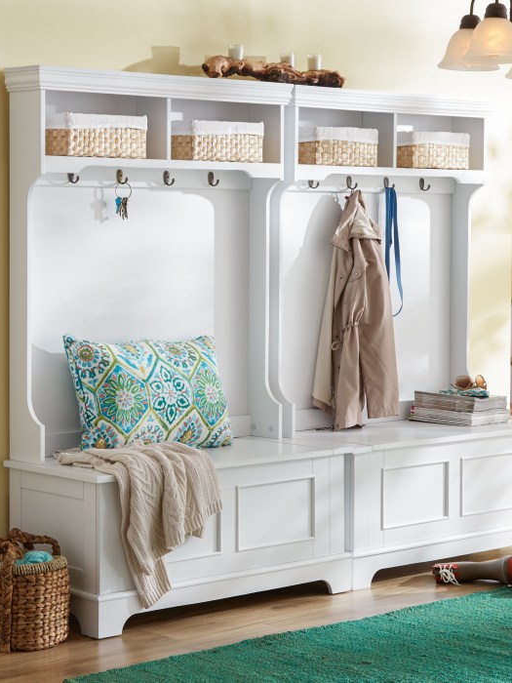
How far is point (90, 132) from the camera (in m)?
3.94
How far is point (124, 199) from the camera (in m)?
4.14
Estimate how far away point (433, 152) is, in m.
4.84
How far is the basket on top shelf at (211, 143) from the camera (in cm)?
423.0
